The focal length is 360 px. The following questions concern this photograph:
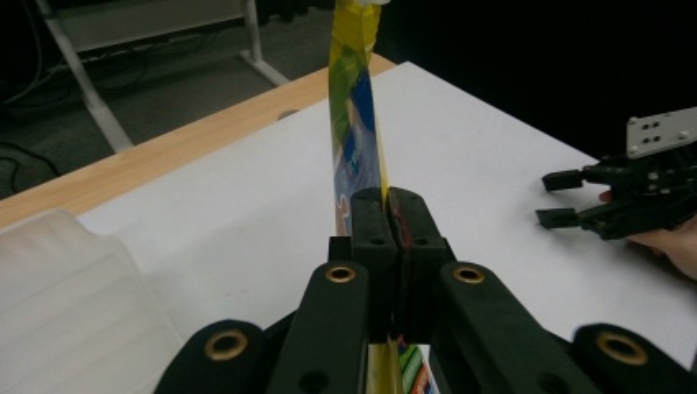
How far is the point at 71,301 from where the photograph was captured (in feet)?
0.836

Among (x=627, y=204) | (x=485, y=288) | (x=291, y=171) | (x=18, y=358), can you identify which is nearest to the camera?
(x=485, y=288)

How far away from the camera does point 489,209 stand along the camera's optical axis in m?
0.410

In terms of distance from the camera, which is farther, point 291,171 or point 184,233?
point 291,171

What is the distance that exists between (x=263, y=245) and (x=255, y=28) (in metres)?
1.536

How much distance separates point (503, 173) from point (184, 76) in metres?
1.583

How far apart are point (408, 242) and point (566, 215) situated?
1.165 ft

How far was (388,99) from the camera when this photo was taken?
1.767ft

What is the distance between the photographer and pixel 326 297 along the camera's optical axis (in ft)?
0.212

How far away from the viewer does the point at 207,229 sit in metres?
0.362

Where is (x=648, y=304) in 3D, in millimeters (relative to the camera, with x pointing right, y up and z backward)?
(295, -106, -345)

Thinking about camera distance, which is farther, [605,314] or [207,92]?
[207,92]

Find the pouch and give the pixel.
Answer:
[357,123]

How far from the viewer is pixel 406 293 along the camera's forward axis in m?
0.082

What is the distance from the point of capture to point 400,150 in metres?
0.465

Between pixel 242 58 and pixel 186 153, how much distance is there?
147.9cm

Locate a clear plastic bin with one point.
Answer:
(73, 302)

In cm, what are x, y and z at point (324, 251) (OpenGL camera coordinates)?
(-2.2, -5.6, -35.6)

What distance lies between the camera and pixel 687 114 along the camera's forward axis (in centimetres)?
30.1
